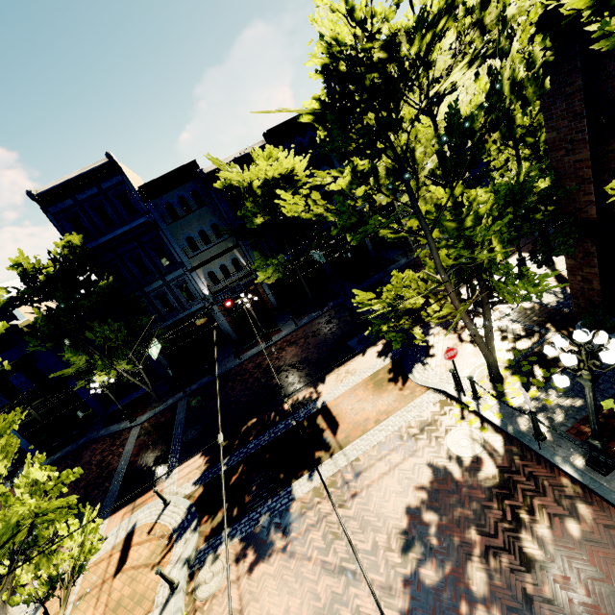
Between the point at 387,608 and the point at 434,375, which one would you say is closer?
the point at 387,608

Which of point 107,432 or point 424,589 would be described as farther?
point 107,432

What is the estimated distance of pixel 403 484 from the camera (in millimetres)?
8500

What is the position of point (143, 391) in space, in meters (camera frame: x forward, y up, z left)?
(22.86, -6.25, 12.18)

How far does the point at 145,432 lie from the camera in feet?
58.0

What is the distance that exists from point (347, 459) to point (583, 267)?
9035mm

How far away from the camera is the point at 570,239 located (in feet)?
26.6

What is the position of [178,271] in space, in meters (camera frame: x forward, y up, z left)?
(21.83, 2.56, 9.17)

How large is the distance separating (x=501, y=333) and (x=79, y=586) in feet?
56.3

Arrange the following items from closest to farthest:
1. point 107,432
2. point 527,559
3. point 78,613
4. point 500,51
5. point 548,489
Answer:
point 500,51 → point 527,559 → point 548,489 → point 78,613 → point 107,432

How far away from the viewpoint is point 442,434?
30.4ft

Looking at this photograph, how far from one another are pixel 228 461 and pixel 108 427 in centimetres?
1287

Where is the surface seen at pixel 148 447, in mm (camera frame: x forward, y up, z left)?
(16188, -7360, 8372)

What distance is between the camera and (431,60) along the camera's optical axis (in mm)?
6465

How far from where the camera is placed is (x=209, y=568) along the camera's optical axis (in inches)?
352

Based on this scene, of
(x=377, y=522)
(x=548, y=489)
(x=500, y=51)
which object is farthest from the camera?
(x=377, y=522)

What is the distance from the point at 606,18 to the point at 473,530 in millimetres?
8691

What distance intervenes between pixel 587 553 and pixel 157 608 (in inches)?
411

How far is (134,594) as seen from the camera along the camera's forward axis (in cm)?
917

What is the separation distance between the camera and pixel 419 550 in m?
7.05

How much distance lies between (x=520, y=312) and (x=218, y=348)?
19447 mm

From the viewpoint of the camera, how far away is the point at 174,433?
16.2 metres

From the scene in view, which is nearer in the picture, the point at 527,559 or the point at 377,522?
the point at 527,559
